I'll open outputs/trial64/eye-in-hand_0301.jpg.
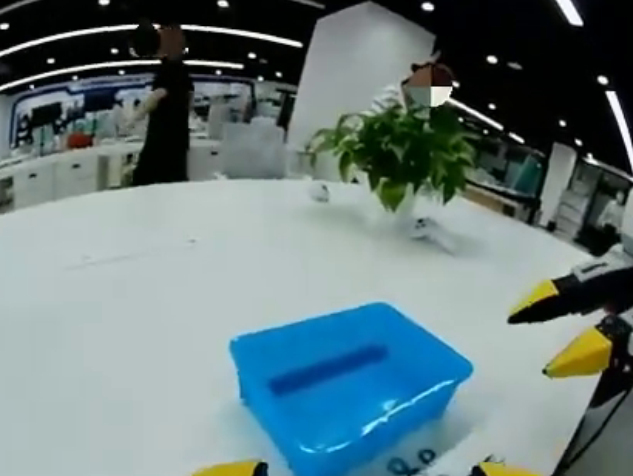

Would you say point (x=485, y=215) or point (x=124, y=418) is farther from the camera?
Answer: Point (x=485, y=215)
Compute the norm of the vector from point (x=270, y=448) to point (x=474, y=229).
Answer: About 100.8 cm
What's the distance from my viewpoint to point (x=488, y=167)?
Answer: About 463.7 cm
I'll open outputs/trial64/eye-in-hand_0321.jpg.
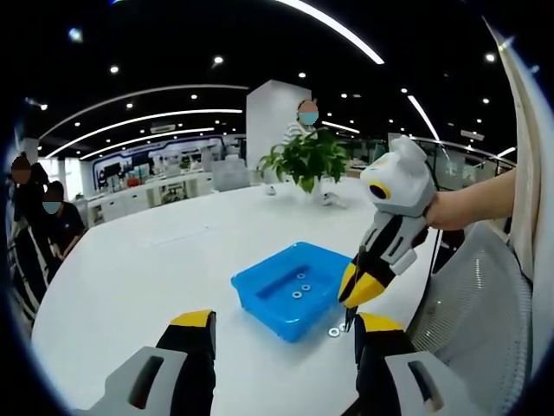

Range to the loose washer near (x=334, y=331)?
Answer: About 21.7 cm
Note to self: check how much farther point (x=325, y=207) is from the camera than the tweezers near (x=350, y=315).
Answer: About 56.0 cm
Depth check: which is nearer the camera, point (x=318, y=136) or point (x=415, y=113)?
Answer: Point (x=318, y=136)
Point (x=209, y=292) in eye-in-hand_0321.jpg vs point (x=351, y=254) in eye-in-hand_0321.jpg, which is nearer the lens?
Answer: Point (x=209, y=292) in eye-in-hand_0321.jpg
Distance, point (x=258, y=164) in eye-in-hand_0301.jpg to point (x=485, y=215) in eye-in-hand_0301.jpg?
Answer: About 160.6 cm
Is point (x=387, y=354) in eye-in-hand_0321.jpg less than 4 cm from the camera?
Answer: No
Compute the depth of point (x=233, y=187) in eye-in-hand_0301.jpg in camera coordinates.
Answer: About 102.0 cm
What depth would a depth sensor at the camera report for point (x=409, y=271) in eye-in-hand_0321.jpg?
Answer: About 32.7 cm
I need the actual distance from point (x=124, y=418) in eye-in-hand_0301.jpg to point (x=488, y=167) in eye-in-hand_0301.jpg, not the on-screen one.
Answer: About 543.7 cm
